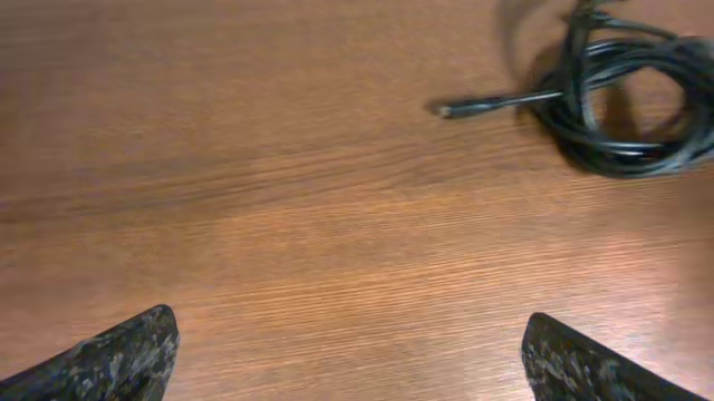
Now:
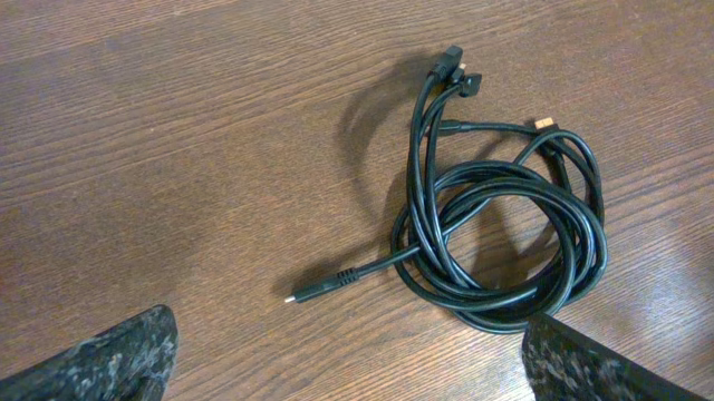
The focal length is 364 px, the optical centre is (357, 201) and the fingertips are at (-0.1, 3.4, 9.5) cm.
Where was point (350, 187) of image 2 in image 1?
[501, 49]
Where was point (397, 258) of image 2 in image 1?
[543, 97]
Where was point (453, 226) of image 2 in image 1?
[594, 85]
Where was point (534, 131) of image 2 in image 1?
[677, 37]
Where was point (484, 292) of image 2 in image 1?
[613, 138]
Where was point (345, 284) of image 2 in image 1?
[493, 107]
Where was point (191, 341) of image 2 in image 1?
[354, 125]
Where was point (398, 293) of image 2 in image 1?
[528, 136]
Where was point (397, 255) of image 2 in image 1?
[543, 94]
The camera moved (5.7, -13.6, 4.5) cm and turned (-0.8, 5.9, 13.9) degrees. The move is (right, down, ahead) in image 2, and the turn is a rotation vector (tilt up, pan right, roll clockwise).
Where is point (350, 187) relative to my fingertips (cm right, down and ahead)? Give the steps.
Match in image 1: (501, 49)
Lens distortion: small
With the camera's turn undone = (501, 49) rotated by (0.8, -5.9, -13.9) degrees = (421, 22)
Disparity in y = 22 - 187 = -165 px
Pixels from centre = 22 - 201 = -179 px
Depth = (focal length * move down - pixels from centre * move ahead) / disparity = (364 * (-13.6) - (-179) * 4.5) / (-165) = (-4950.4 - (-805.5)) / (-165) = -4144.9 / (-165) = 25.1 cm
Right of the camera = (x - centre x) * depth / focal length = (350 - 357) * 25.1 / 364 = -0.5 cm
Down from the camera = (y - centre y) * depth / focal length = (187 - 201) * 25.1 / 364 = -1.0 cm
Offset = (right, down, depth) - fingertips = (-0.5, -1.0, 25.1) - (-0.1, 3.4, 9.5) = (-0.4, -4.4, 15.6) cm
Between the fingers? no
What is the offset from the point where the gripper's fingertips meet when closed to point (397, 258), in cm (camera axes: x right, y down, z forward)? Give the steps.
Match in image 1: (543, 97)
Lens distortion: small
With the camera's turn undone = (543, 97) rotated by (0.8, -5.9, -13.9) degrees = (470, 60)
Disparity in y = 60 - 258 = -198 px
Pixels from centre = 60 - 201 = -141 px
Depth = (focal length * move down - pixels from centre * move ahead) / disparity = (364 * (-13.6) - (-141) * 4.5) / (-198) = (-4950.4 - (-634.5)) / (-198) = -4315.9 / (-198) = 21.8 cm
Right of the camera = (x - centre x) * depth / focal length = (397 - 357) * 21.8 / 364 = 2.4 cm
Down from the camera = (y - centre y) * depth / focal length = (258 - 201) * 21.8 / 364 = 3.4 cm
Offset = (right, down, depth) - fingertips = (2.4, 3.4, 21.8) - (-0.1, 3.4, 9.5) = (2.5, 0.0, 12.3) cm
Between the fingers? no
